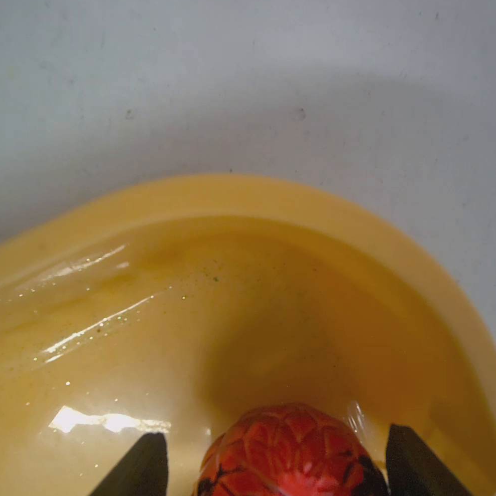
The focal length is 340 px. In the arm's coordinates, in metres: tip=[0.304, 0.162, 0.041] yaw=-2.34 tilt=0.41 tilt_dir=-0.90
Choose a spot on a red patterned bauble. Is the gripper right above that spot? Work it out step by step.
Red patterned bauble: pixel (289, 478)
Spot straight below the gripper: (259, 449)
Error right in the image ≈ 0.004 m
Error up in the image ≈ 0.007 m, ignoring height (the point only appears below the landing spot because of the viewpoint)
Image right, in the arm's axes = (cos(yaw), sin(yaw)) = (cos(-2.34), sin(-2.34)) = (-0.696, -0.718)
Image up, in the arm's axes = (-sin(yaw), cos(yaw)) = (0.718, -0.696)
Move = error right × image right + error up × image up = 0.004 × (-0.696, -0.718) + 0.007 × (0.718, -0.696) = (0.002, -0.008) m
Goal = tip + move = (0.304, 0.162) + (0.002, -0.008) = (0.306, 0.154) m
Length of the move = √(0.002² + (-0.008)²) = 0.008 m
Lined up (within 0.02 m)? 0.008 < 0.02, so yes
